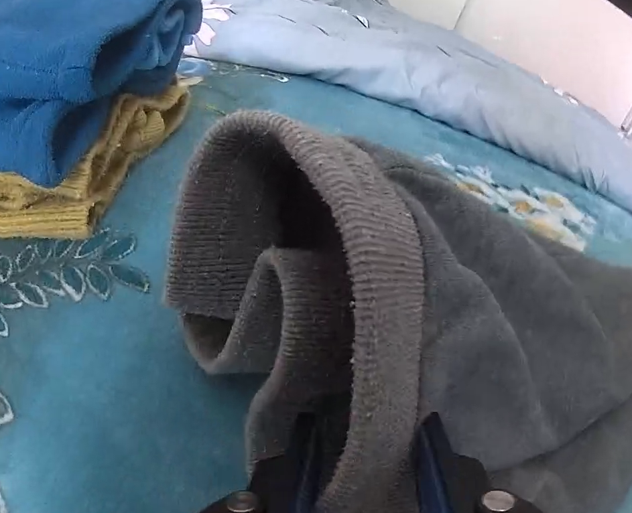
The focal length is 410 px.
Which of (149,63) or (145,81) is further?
(145,81)

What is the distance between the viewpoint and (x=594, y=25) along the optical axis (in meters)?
1.345

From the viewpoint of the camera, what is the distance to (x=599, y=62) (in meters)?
1.450

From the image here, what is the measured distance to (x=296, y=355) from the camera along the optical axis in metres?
0.104

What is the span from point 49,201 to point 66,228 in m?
0.021

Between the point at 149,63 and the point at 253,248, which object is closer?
the point at 253,248

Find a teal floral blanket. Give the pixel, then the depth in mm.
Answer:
(30, 394), 129 mm

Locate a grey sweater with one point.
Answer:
(500, 315)

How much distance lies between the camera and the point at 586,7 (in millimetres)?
1307

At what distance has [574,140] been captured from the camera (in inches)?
20.62

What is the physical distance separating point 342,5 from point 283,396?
1144 mm

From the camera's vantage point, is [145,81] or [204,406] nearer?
[204,406]

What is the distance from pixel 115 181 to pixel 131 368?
136mm

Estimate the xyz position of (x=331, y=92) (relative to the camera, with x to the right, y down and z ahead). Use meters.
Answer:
(0.015, -0.208, 0.490)

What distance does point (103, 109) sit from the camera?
20.0cm

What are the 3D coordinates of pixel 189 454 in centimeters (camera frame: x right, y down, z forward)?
(-4.8, 6.9, 13.1)

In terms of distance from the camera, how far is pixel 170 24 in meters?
0.236

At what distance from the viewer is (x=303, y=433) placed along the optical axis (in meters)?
0.098

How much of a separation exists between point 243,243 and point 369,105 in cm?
40.3
